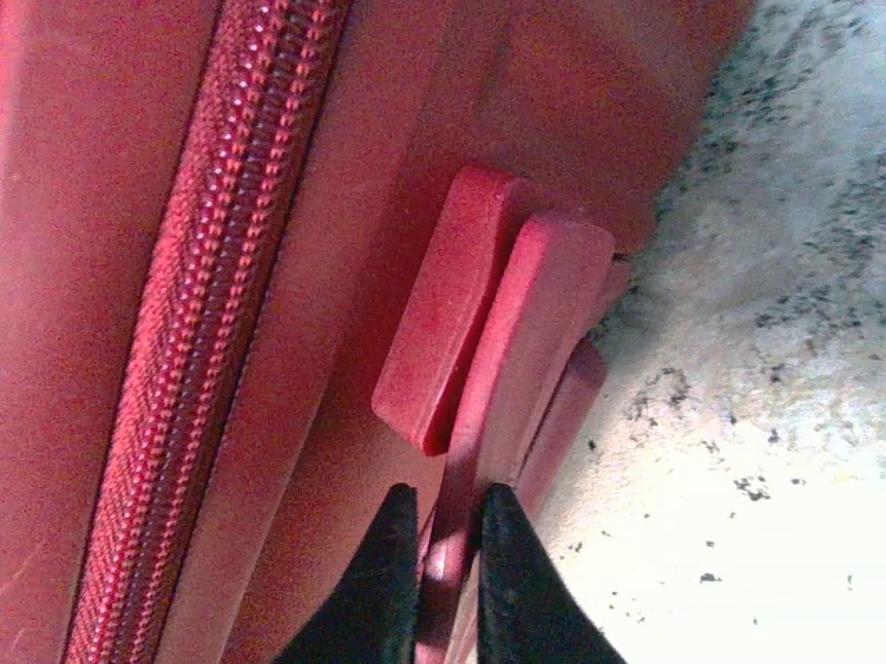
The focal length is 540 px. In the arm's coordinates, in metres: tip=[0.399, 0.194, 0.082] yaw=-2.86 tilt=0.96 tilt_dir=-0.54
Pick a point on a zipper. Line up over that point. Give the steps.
Zipper: at (208, 346)
Going straight down, the gripper lands at: (651, 476)
Error right in the picture ~ -0.001 m
Error up in the picture ~ 0.026 m
Picture right, in the arm's axes = (cos(yaw), sin(yaw)) = (cos(-2.86), sin(-2.86)) = (-0.961, -0.278)
Picture up, in the arm's axes = (-sin(yaw), cos(yaw)) = (0.278, -0.961)
Move = error right * picture right + error up * picture up = -0.001 * (-0.961, -0.278) + 0.026 * (0.278, -0.961) = (0.008, -0.025) m
New position = tip + move = (0.399, 0.194) + (0.008, -0.025) = (0.407, 0.169) m
Length of the move = sqrt(0.008**2 + (-0.025)**2) = 0.026 m
Already lined up (within 0.02 m)? 0.026 >= 0.02, so no
